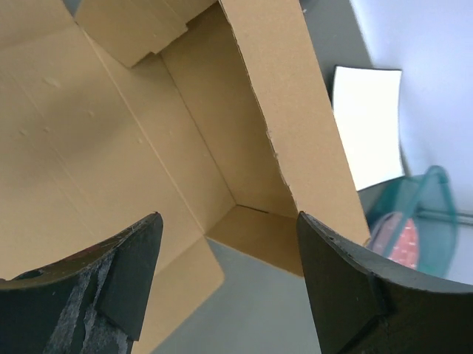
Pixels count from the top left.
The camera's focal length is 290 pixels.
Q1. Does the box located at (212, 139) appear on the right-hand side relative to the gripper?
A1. No.

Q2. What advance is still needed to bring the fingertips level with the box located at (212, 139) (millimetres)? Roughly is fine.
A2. 167 mm.

